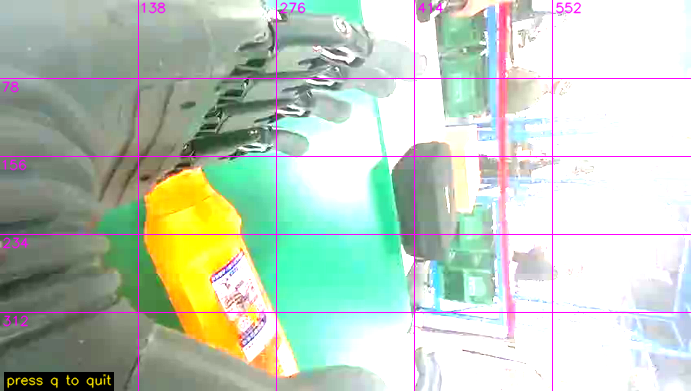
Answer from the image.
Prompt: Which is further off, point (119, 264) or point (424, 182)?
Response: point (424, 182)

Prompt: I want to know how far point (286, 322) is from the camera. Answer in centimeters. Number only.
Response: 46

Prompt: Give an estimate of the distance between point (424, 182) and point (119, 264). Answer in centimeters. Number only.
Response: 66

